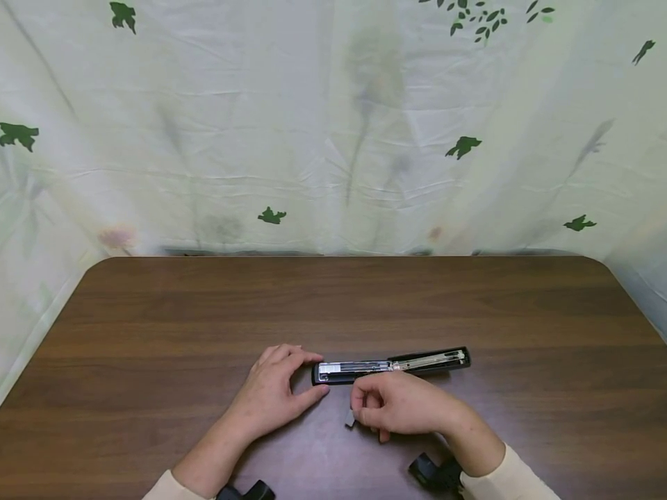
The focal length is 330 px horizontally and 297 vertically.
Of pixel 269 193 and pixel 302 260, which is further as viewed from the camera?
pixel 302 260

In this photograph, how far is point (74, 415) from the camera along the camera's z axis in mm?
457

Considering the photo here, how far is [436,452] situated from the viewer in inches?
15.98

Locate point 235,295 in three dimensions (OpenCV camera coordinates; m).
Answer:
(-0.169, 0.089, 0.589)

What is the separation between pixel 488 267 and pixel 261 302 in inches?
17.29

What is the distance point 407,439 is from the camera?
441 mm

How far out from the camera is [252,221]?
2.016 ft

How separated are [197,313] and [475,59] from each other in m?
0.565

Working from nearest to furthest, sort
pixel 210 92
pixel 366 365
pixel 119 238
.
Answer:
1. pixel 210 92
2. pixel 366 365
3. pixel 119 238

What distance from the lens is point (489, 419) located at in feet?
1.472

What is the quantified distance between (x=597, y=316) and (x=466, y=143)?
16.47 inches

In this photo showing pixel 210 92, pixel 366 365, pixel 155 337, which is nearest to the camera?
pixel 210 92

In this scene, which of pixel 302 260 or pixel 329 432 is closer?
pixel 329 432

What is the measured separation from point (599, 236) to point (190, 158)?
2.467 ft

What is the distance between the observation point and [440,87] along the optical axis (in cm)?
40.0

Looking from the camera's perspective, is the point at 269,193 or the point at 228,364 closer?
the point at 228,364

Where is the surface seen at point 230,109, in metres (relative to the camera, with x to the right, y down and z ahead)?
(-0.133, -0.202, 0.440)

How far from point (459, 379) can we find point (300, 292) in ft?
0.972

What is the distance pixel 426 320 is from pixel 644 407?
0.327 meters

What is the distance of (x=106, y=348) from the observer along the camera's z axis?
0.523 m

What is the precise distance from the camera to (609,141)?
48.4cm

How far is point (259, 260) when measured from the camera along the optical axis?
644 mm

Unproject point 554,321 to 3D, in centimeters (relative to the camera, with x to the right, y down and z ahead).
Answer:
(38.7, 13.9, 56.1)
